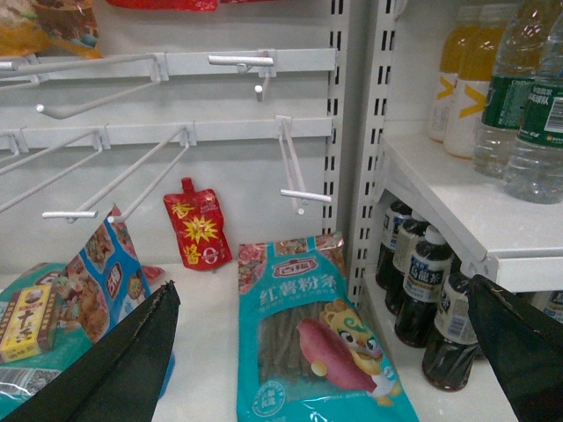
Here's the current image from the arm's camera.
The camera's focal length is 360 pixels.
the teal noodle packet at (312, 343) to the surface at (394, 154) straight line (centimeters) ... 29.9
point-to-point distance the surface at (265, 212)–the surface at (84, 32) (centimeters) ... 37.8
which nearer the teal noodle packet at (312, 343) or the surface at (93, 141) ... teal noodle packet at (312, 343)
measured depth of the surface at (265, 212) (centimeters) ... 65.8
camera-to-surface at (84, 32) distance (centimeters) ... 43.6
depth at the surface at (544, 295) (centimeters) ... 47.7
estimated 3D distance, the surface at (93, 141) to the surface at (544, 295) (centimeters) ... 68.6
